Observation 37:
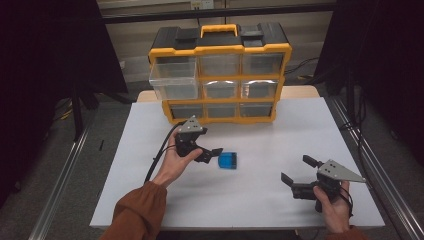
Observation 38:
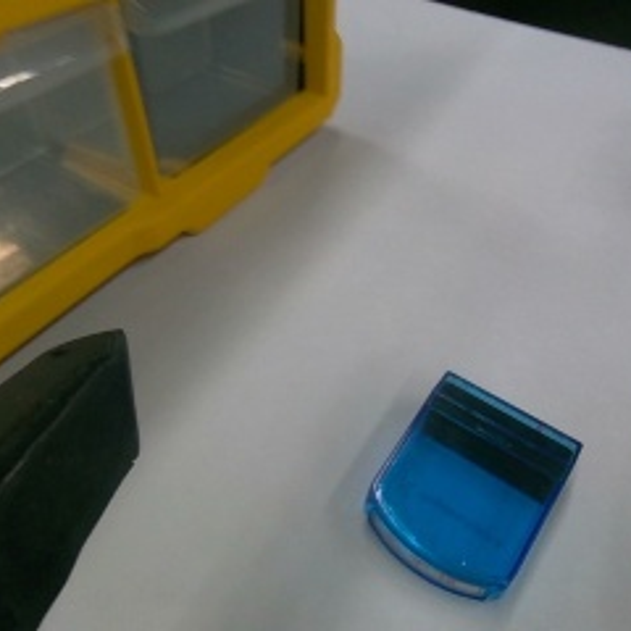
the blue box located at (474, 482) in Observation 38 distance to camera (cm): 17.8
